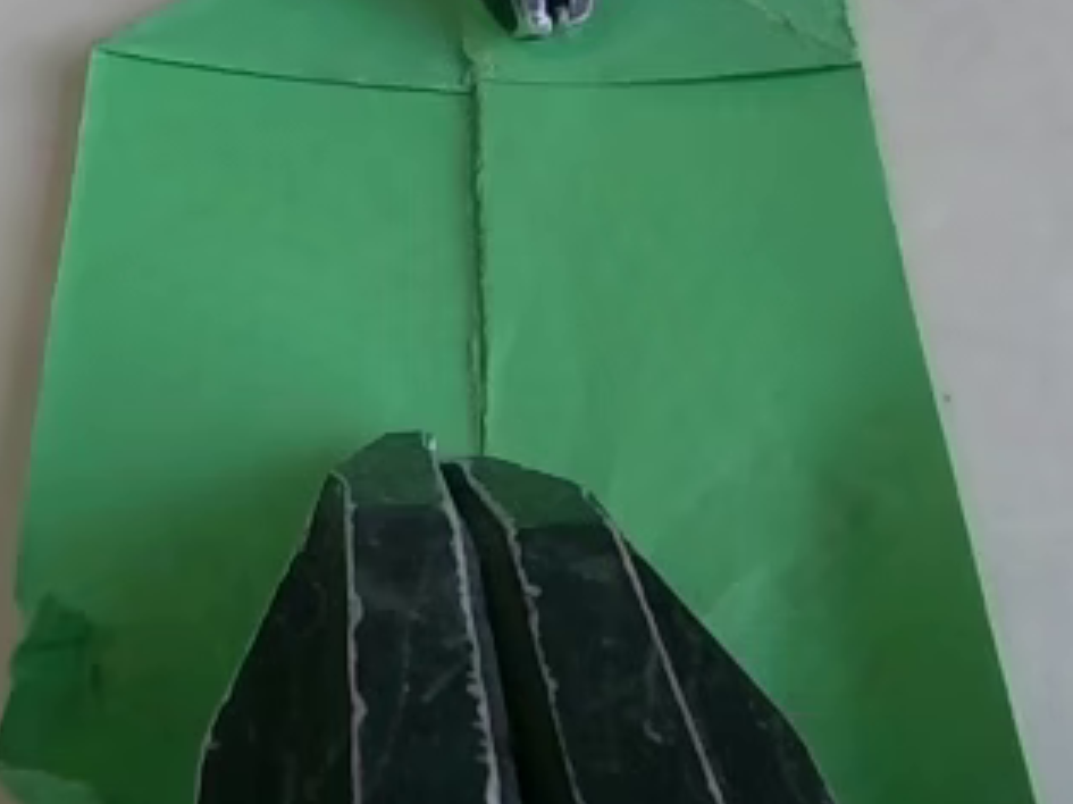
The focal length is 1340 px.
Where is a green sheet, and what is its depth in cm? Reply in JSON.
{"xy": [597, 253], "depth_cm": 11.3}
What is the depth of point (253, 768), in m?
0.07
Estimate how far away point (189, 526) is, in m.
0.10
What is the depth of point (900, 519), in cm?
10.1
